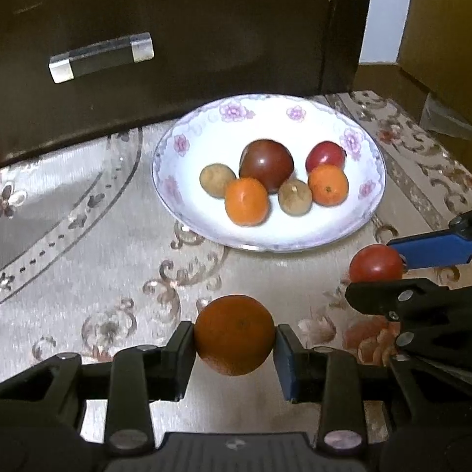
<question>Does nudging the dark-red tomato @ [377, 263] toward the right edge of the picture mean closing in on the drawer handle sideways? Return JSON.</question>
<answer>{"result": "no"}</answer>
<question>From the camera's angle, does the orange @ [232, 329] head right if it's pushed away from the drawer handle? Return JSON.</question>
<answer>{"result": "yes"}</answer>
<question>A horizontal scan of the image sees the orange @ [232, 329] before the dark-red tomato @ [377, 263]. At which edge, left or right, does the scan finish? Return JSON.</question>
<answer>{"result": "right"}</answer>
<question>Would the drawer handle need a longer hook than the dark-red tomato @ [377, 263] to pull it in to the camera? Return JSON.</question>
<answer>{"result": "yes"}</answer>
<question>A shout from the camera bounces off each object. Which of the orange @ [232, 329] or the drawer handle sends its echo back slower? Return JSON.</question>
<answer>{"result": "the drawer handle"}</answer>
